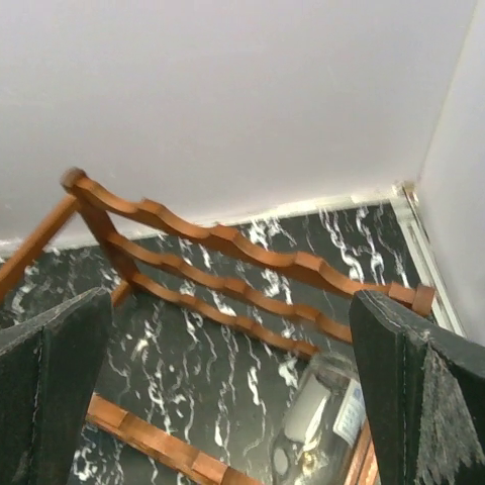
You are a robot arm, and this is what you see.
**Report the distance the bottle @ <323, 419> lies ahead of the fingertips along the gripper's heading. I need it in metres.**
approximately 0.092 metres

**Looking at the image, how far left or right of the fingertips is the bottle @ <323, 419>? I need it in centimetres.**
9.1 centimetres right

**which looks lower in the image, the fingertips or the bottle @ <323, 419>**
the bottle @ <323, 419>

